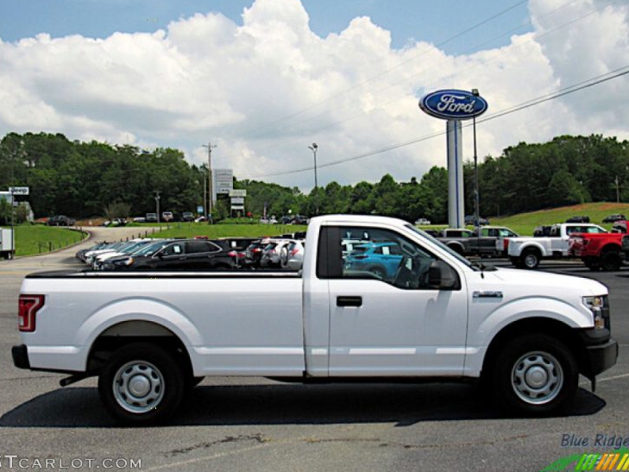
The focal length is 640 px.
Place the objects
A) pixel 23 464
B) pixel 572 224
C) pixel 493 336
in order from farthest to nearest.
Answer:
pixel 572 224 → pixel 493 336 → pixel 23 464

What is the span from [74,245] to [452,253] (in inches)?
2738

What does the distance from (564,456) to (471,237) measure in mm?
32626

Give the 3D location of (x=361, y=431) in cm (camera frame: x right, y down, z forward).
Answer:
(43, 175, 575)

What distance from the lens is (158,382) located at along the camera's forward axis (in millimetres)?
5959

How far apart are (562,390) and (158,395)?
3.72 metres

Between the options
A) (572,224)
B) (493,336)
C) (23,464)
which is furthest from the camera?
(572,224)

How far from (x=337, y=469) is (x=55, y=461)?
223cm

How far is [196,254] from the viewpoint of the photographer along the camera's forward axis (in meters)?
26.8

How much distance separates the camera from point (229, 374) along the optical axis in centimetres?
593

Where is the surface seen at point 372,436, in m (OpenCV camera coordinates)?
(0.51, 1.75, 5.62)

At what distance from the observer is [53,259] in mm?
52445

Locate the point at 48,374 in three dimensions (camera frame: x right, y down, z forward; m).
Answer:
(-3.49, 1.83, 8.48)

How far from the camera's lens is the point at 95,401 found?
6.98m

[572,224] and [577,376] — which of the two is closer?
[577,376]

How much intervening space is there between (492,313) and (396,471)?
184 centimetres

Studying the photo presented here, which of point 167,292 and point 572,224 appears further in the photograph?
point 572,224

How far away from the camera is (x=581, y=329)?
593cm

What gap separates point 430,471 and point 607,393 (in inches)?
124

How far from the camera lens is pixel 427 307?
19.3 feet

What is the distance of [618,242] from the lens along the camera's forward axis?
25.5m

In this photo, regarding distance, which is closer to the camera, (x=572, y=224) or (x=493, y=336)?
(x=493, y=336)

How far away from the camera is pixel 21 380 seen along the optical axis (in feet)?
26.3
